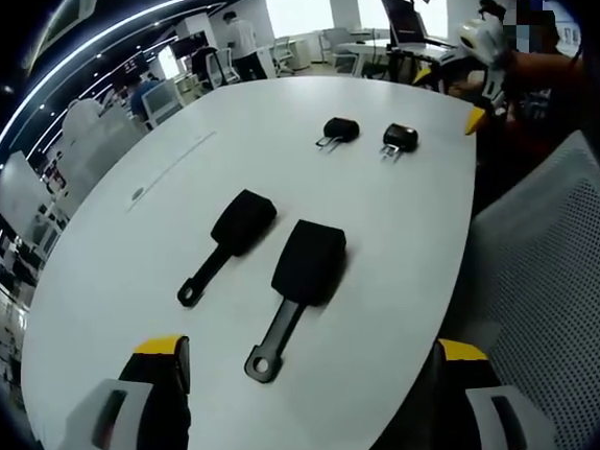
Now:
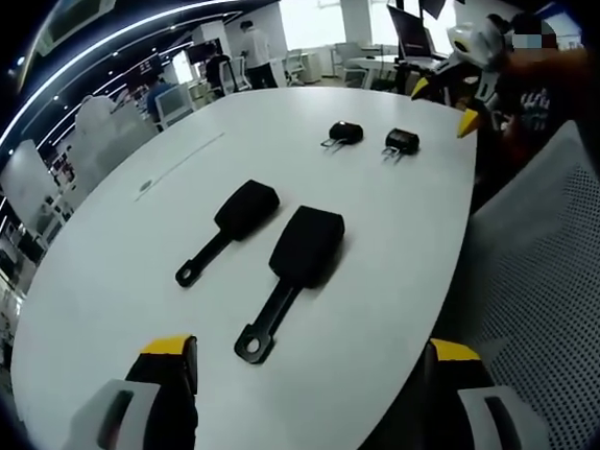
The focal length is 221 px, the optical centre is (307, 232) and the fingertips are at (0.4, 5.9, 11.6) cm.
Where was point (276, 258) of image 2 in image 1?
[278, 278]
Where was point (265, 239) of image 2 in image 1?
[265, 252]
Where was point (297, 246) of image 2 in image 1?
[299, 264]
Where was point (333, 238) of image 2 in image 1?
[335, 255]
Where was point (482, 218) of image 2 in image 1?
[484, 223]
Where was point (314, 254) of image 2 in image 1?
[316, 272]
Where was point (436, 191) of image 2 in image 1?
[437, 193]
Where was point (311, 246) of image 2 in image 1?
[313, 265]
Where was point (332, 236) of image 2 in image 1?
[334, 252]
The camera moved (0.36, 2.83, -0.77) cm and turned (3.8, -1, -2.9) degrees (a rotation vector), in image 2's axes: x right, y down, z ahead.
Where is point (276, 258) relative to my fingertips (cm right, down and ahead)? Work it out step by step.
Same point in image 1: (278, 278)
Lens distortion: small
Corrected for the turn = (278, 278) rotated by (-3.8, 1, 2.9) degrees = (279, 292)
Disparity in y = 292 - 258 = 34 px
Pixels from centre = 292 - 232 = 60 px
Depth = (focal length * move down - pixels from centre * move ahead) / disparity = (221 * 2.83 - 60 * (-0.77)) / 34 = (625.43 - (-46.2)) / 34 = 671.63 / 34 = 19.8 cm
Right of the camera = (x - centre x) * depth / focal length = (276 - 307) * 19.8 / 221 = -2.8 cm
Down from the camera = (y - centre y) * depth / focal length = (258 - 232) * 19.8 / 221 = 2.3 cm
Offset = (right, down, depth) - fingertips = (-2.8, 2.3, 19.8) - (0.4, 5.9, 11.6) = (-3.2, -3.6, 8.2) cm
If I closed now, would that point be between the fingertips? no
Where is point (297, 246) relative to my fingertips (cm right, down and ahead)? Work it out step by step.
Same point in image 1: (299, 264)
Lens distortion: small
Corrected for the turn = (299, 264) rotated by (-3.8, 1, 2.9) degrees = (301, 279)
Disparity in y = 279 - 246 = 33 px
Pixels from centre = 279 - 232 = 47 px
Depth = (focal length * move down - pixels from centre * move ahead) / disparity = (221 * 2.83 - 47 * (-0.77)) / 33 = (625.43 - (-36.19)) / 33 = 661.62 / 33 = 20.0 cm
Right of the camera = (x - centre x) * depth / focal length = (297 - 307) * 20.0 / 221 = -0.9 cm
Down from the camera = (y - centre y) * depth / focal length = (246 - 232) * 20.0 / 221 = 1.3 cm
Offset = (right, down, depth) - fingertips = (-0.9, 1.3, 20.0) - (0.4, 5.9, 11.6) = (-1.3, -4.6, 8.4) cm
If I closed now, would that point be between the fingertips? no
